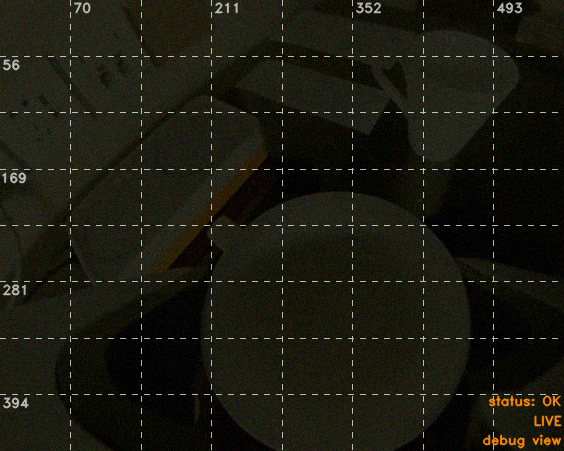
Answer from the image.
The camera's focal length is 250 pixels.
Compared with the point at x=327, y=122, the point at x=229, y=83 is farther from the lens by 6 cm.
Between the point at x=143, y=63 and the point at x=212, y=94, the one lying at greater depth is the point at x=212, y=94.
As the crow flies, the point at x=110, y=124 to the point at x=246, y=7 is 25 cm.
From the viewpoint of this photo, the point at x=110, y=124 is 27 cm away.
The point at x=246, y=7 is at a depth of 29 cm.
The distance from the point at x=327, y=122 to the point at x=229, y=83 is 16 cm.
